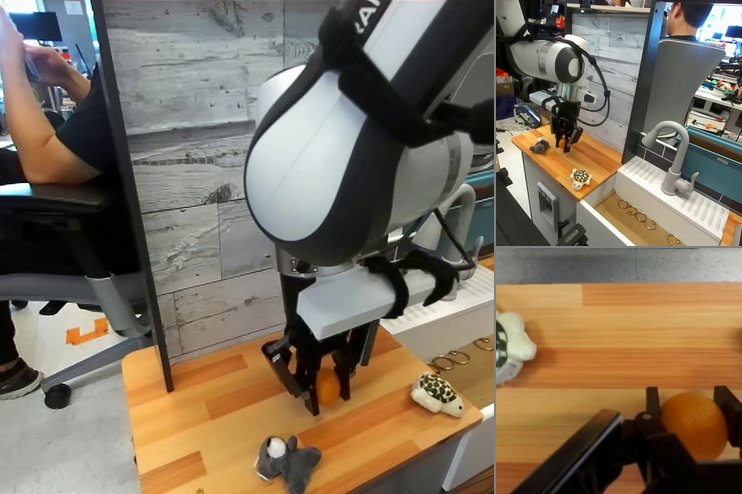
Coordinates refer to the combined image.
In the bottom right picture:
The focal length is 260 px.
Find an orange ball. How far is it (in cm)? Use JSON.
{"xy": [695, 424], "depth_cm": 14.5}
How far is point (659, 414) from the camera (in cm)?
13.1
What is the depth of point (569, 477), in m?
0.09
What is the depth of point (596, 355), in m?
0.20
